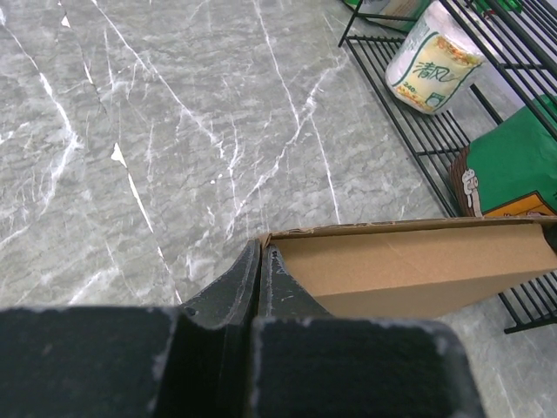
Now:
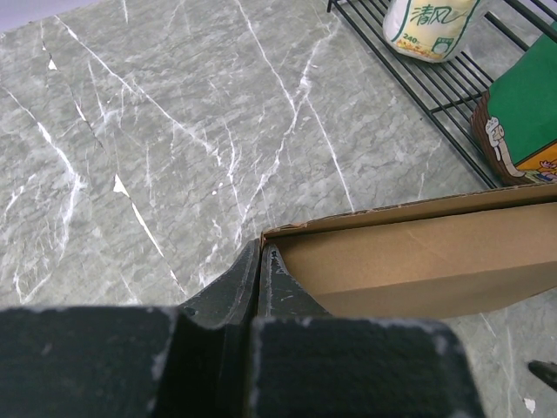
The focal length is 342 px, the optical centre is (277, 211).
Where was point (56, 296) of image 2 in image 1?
[30, 250]
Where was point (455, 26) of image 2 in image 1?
[449, 86]
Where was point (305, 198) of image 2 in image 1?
[297, 206]
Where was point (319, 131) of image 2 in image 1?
[318, 148]
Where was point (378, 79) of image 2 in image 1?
[374, 116]
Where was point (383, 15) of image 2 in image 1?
[387, 62]
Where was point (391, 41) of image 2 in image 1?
[391, 85]
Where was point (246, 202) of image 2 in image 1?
[242, 197]
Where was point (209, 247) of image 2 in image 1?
[200, 232]
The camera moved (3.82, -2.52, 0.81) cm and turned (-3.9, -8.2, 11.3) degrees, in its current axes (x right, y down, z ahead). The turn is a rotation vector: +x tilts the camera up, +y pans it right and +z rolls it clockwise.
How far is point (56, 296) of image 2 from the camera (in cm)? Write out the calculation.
Match in image 1: (30, 250)
Lens distortion: small
Without the rotation = (30, 250) rotated by (3.9, 8.2, -11.3) degrees = (108, 263)
Parallax in x = 108 − 56 = 52 px
Pixels from centre = 108 − 277 = -169 px
Depth = (focal length × move right − pixels from centre × move ahead) ÷ parallax = (342 × 3.82 − (-169) × 0.81) ÷ 52 = (1306.44 − (-136.89)) ÷ 52 = 1443.33 ÷ 52 = 27.8 cm
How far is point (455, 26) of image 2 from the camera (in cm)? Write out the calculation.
Match in image 1: (449, 86)
Lens distortion: small
Without the rotation = (449, 86) rotated by (3.9, 8.2, -11.3) degrees = (487, 6)
Parallax in x = 487 − 455 = 32 px
Pixels from centre = 487 − 277 = 210 px
Depth = (focal length × move right − pixels from centre × move ahead) ÷ parallax = (342 × 3.82 − 210 × 0.81) ÷ 32 = (1306.44 − 170.1) ÷ 32 = 1136.34 ÷ 32 = 35.5 cm
